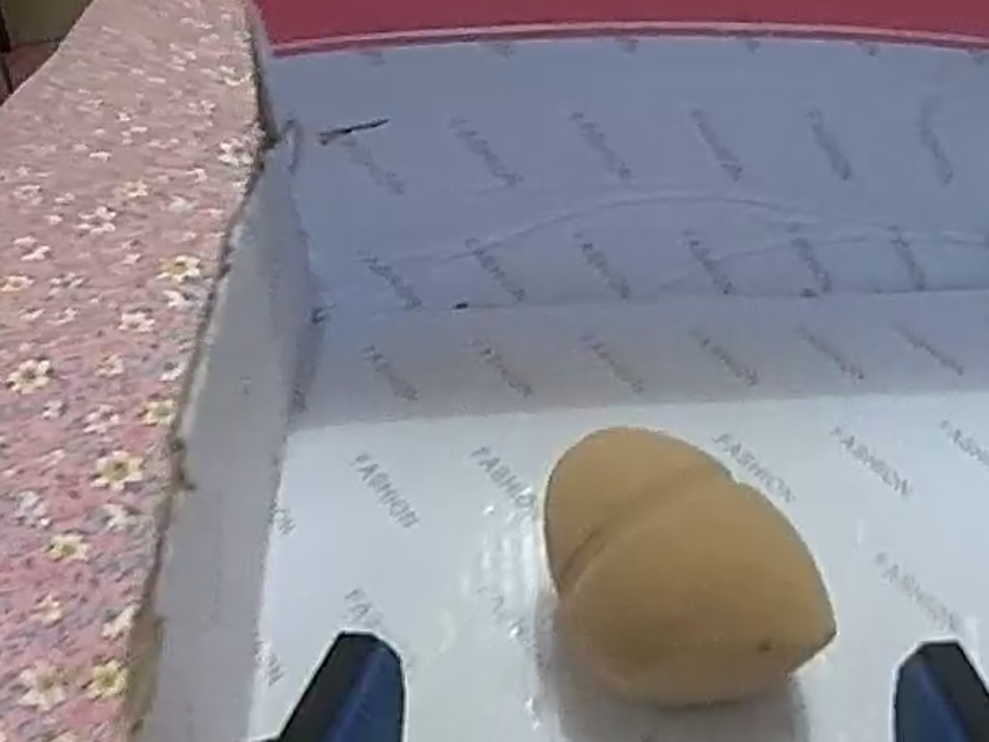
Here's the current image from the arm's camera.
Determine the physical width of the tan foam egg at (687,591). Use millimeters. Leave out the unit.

41

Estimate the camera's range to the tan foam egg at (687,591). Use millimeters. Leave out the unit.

156

